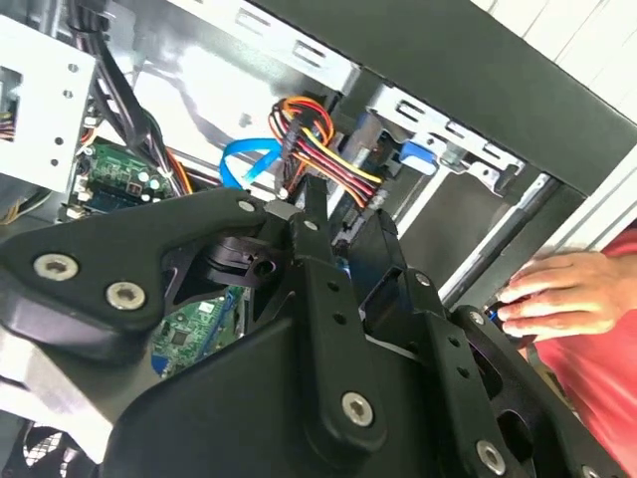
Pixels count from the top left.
[INFO] camera-nearest of pixel (291, 287) and pixel (15, 238): Pixel (15, 238)
[INFO] sensor-to-pixel (311, 348) distance: 2.8 inches
[INFO] Euclidean pixel (468, 441)–pixel (311, 348): 1.2 inches
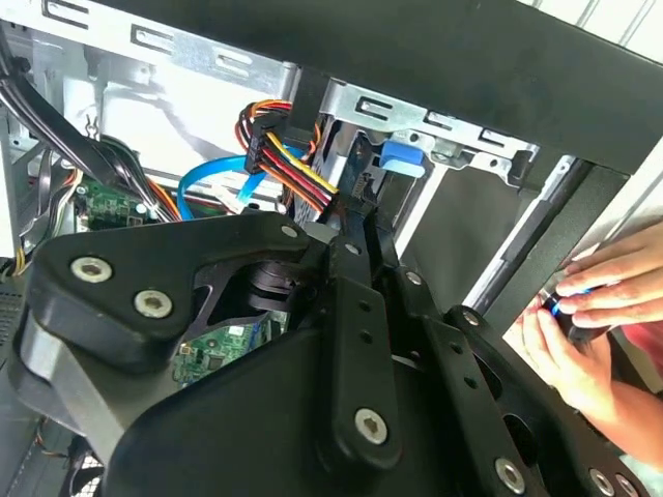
[INFO] camera-nearest of pixel (456, 427) and pixel (525, 132): Pixel (456, 427)
[INFO] sensor-to-pixel (586, 445) distance: 3.3 inches
[INFO] Euclidean pixel (586, 445)–pixel (456, 427): 1.4 inches
